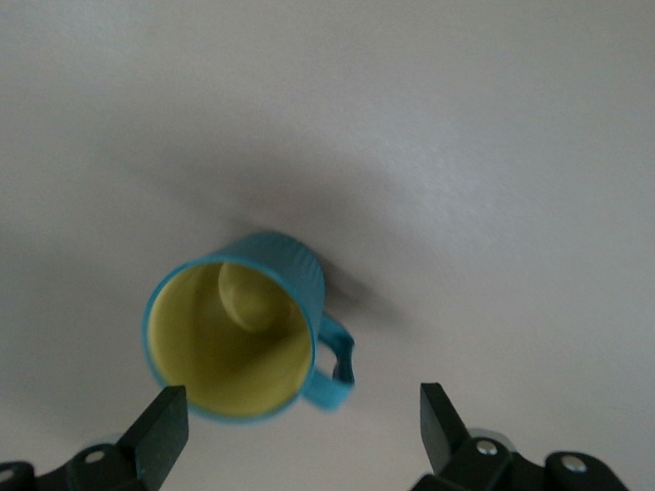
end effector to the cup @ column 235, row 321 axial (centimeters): 11.2
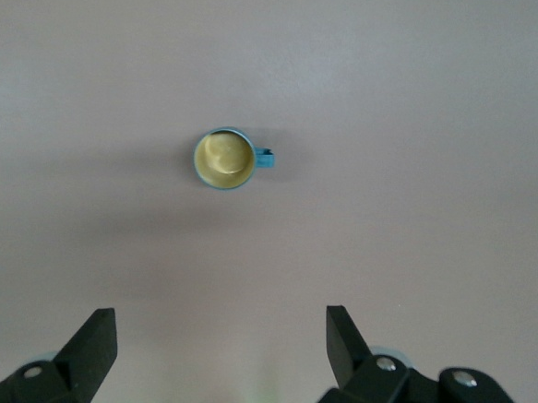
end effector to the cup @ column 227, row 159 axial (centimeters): 39.6
